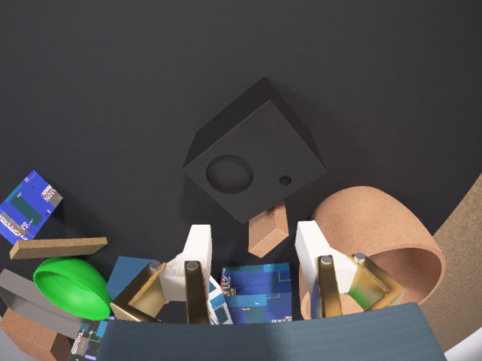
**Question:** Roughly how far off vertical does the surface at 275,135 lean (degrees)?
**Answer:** Around 90 deg.

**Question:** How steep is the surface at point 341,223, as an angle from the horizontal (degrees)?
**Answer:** Around 83 deg.

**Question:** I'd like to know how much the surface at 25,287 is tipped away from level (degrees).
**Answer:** Around 90 deg.

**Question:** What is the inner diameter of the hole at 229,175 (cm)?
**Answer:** Around 3.2cm.

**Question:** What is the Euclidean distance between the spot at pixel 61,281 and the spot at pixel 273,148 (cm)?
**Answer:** Around 41.2cm.

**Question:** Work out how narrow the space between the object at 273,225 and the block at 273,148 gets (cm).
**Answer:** Around 2.0cm.

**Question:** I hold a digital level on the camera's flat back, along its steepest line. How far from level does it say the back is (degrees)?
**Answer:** Around 34 deg.

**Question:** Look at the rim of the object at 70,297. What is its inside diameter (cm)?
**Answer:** Around 12.3cm.

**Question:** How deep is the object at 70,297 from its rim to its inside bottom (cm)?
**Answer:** Around 4.2cm.

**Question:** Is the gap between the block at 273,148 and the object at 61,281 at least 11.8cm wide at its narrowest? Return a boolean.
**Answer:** True

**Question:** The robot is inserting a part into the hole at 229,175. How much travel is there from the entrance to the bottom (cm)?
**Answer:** Around 0.5cm.

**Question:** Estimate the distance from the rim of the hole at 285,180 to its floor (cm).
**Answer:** Around 0.4cm.

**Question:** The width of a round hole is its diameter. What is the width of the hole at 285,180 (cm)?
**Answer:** Around 0.8cm.

